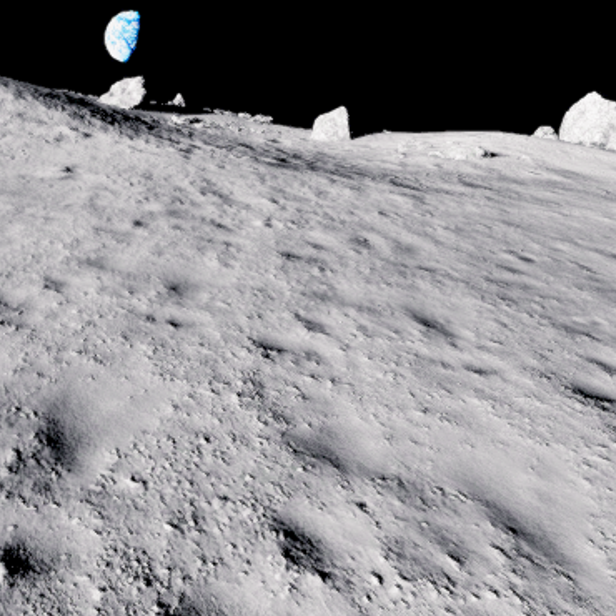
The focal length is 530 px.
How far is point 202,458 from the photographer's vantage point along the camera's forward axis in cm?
491

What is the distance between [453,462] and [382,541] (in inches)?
57.4

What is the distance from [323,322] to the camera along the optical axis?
823 centimetres

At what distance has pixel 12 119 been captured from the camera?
23173 mm

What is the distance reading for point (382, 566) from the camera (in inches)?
165

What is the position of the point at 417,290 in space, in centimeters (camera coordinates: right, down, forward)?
(192, -34, 1009)

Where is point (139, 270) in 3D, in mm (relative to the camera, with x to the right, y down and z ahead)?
(-3022, -673, 9116)

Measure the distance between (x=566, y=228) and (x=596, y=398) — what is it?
1062 centimetres

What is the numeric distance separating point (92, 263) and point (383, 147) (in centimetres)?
2786

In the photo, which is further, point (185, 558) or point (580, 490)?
point (580, 490)

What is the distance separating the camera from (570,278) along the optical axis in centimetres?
1189

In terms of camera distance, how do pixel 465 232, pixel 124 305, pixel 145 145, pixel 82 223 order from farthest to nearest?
pixel 145 145 > pixel 465 232 > pixel 82 223 > pixel 124 305

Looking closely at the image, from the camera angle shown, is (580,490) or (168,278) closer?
(580,490)

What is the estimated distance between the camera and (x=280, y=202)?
15.7m

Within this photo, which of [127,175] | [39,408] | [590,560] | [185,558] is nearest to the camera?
[185,558]

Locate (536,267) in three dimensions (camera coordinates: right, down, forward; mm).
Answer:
(4906, -927, 12414)

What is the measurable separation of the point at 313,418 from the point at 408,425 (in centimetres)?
104

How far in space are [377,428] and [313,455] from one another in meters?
0.91

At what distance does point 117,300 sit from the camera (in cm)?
782

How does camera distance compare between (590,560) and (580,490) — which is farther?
(580,490)

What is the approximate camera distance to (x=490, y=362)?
778 cm

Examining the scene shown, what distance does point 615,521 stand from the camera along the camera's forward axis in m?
5.14

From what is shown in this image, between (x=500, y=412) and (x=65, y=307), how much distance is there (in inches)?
231
